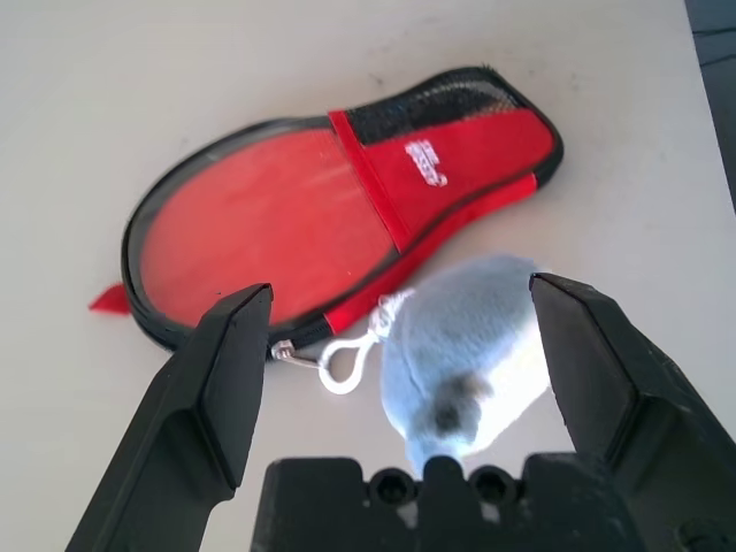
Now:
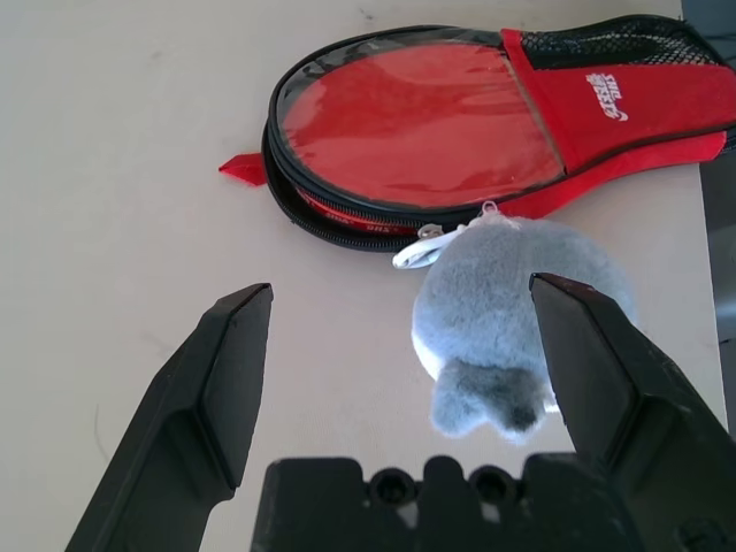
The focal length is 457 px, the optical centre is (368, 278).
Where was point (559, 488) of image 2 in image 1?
on the gripper
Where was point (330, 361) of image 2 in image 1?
[356, 424]
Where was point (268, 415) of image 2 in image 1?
hidden
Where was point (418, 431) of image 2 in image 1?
hidden
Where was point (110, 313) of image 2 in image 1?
hidden
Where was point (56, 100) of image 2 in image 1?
[99, 198]
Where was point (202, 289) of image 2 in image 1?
hidden
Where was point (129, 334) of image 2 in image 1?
hidden
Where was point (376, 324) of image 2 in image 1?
hidden
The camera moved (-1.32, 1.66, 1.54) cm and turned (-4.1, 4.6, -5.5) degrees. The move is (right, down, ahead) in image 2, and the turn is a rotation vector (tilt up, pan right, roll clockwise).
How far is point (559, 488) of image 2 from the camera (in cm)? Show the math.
Same point in image 1: it moves with the camera, so can't triangulate
Depth ~ 6.2 cm
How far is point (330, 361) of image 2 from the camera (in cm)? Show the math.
Same point in image 1: (356, 424)
Lens distortion: small
Corrected for the turn = (356, 424) rotated by (4.1, -4.6, 5.5) degrees = (308, 386)
Shift in y = 386 - 361 = 25 px
Pixels from centre = 386 - 278 = 108 px
Depth = (focal length * move down - pixels from centre * move ahead) / shift = (457 * 1.66 - 108 * 1.54) / 25 = (758.62 - 166.32) / 25 = 592.3 / 25 = 23.7 cm
